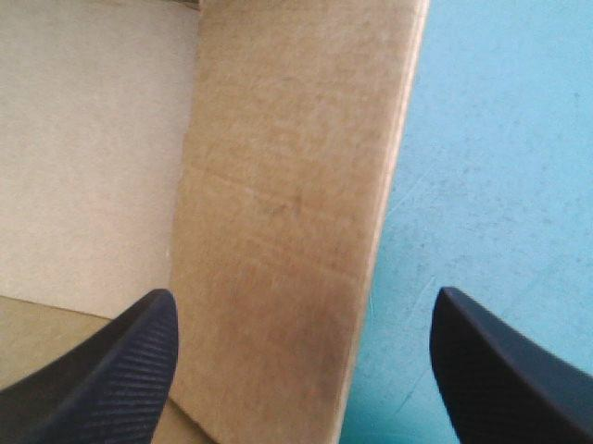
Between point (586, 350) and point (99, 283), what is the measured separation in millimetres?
267

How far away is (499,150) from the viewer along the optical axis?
0.813 ft

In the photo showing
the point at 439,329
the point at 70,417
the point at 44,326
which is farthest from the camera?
the point at 44,326

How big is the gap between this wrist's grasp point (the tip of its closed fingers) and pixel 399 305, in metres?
0.14

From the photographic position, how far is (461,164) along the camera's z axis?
0.818 ft

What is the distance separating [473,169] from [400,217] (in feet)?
0.15

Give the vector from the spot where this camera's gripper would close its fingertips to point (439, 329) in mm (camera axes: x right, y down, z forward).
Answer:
(34, 0, -8)

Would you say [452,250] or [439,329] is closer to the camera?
[439,329]

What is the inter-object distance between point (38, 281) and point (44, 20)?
147 millimetres

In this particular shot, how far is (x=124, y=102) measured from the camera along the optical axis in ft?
0.84

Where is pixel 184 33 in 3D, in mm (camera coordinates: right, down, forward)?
(-62, -93, 256)

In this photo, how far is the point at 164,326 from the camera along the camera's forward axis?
11.0cm

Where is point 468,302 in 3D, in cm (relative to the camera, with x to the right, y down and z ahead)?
(4.0, 2.4, 10.8)

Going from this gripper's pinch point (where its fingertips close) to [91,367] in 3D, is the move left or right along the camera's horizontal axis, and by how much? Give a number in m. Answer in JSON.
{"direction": "left", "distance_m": 0.037}

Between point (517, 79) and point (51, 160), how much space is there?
0.26m

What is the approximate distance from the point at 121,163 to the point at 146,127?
0.081 feet

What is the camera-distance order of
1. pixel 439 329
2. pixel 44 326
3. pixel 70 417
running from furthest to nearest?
pixel 44 326
pixel 439 329
pixel 70 417

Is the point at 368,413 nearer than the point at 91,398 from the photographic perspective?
No

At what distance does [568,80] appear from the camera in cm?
24.6

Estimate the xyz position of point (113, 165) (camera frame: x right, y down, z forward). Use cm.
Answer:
(-10.2, -2.0, 25.8)

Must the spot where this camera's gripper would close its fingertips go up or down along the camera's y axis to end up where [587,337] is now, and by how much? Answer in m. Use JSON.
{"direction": "down", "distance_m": 0.040}

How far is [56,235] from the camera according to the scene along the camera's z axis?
261 millimetres

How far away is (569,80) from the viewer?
24.6cm

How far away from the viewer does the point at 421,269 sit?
25.0 cm

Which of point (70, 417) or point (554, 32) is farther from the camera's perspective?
point (554, 32)

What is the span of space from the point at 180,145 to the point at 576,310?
0.759 feet

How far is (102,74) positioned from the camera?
0.848 feet
